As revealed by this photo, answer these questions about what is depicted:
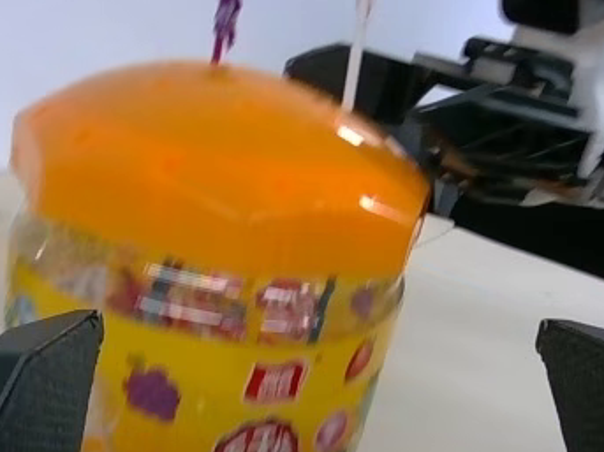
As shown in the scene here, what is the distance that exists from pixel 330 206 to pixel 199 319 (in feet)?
0.142

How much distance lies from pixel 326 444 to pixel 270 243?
7.5 cm

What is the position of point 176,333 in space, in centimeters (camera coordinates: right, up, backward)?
(-3.2, -2.8, -17.5)

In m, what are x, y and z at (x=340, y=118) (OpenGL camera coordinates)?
(0.011, 0.031, -0.209)

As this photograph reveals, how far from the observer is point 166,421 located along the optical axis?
18.4cm

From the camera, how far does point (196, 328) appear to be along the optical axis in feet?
0.574

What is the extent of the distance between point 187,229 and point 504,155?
0.124 meters

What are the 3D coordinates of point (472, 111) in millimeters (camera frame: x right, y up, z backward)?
(56, 38, -238)

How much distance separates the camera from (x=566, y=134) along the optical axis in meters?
0.249

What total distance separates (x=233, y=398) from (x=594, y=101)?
0.175 m

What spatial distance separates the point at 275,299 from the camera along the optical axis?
6.95 inches

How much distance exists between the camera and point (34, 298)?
18.6 cm

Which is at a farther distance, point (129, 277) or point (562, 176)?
point (562, 176)

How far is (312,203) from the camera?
172 millimetres

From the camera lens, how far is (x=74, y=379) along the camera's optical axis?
87 millimetres

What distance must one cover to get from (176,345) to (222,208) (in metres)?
0.038

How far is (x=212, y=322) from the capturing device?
0.175 m

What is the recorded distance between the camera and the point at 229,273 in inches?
6.76

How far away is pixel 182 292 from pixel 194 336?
0.012 metres
